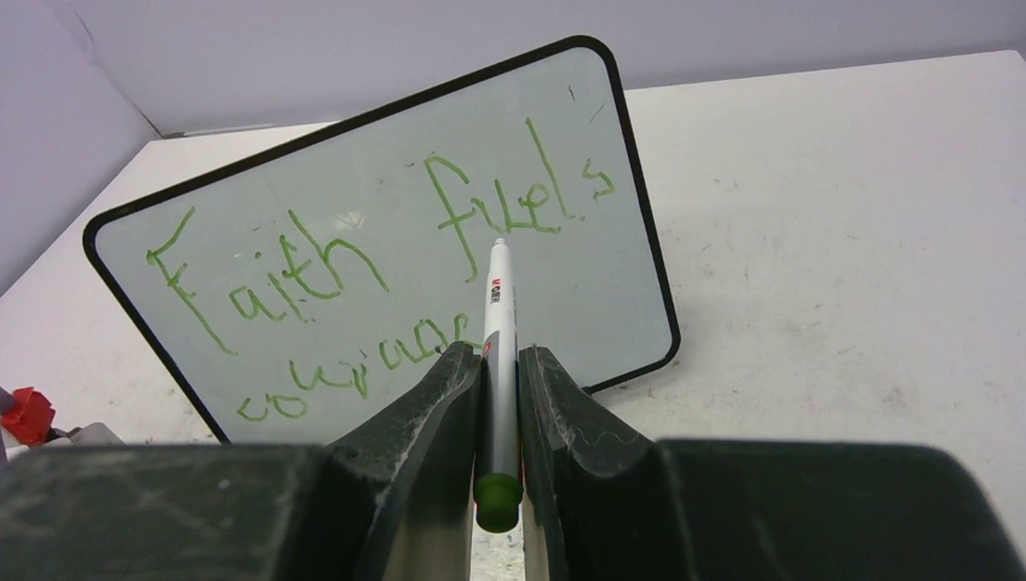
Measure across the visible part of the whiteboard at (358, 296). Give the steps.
True span: about 29.9 cm
Edge pixels: (167, 367), (645, 191)
Apparent span = sqrt((645 - 167)^2 + (367 - 191)^2) = 509 px
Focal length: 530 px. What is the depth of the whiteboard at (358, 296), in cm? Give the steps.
Distance from the camera = focal length * true span / apparent span = 530 * 29.9 / 509 = 31.1 cm
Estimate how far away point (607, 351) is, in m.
0.343
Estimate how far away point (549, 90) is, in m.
0.277
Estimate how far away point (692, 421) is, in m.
0.342
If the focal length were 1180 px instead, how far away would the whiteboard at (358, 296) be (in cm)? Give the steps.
Distance from the camera = focal length * true span / apparent span = 1180 * 29.9 / 509 = 69.3 cm
